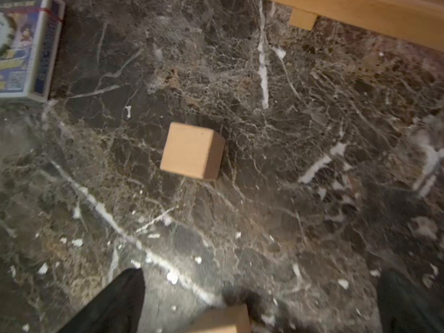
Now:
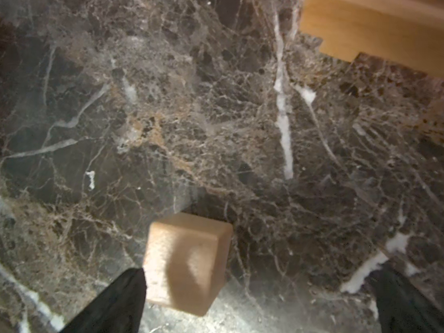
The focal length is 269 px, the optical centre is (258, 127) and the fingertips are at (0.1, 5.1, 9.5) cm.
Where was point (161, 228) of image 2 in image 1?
[175, 126]
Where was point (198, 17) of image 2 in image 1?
[207, 3]
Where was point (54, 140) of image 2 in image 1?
[103, 86]
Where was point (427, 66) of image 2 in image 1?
[354, 20]
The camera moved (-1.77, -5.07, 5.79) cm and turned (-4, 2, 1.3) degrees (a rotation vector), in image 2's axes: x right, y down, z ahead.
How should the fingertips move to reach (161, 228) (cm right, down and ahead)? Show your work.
Same point in image 1: (175, 126)
Lens distortion: small
With the camera's turn undone = (175, 126) rotated by (4, -2, -1.3) degrees = (164, 109)
Shift in y = 109 - 228 = -119 px
Pixels from centre = 109 - 127 = -18 px
Depth = (focal length · move down - pixels from centre · move ahead) / shift = (269 · (-5.07) - (-18) · 5.79) / (-119) = (-1363.83 - (-104.22)) / (-119) = -1259.61 / (-119) = 10.6 cm
Right of the camera ≈ -3.8 cm
Down from the camera ≈ 3.7 cm
Offset = (right, down, depth) - fingertips = (-3.8, 3.7, 10.6) - (0.1, 5.1, 9.5) = (-3.9, -1.4, 1.1) cm
Is that point where the fingertips would close? no
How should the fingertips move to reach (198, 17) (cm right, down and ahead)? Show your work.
Same point in image 1: (207, 3)
Lens distortion: small, but non-square pixels can throw off triangulation
Estimated depth ≈ 15.3 cm
Right of the camera ≈ -3.4 cm
Down from the camera ≈ -5.9 cm
Offset = (right, down, depth) - fingertips = (-3.4, -5.9, 15.3) - (0.1, 5.1, 9.5) = (-3.5, -11.0, 5.8) cm
Is that point where the fingertips would close? no
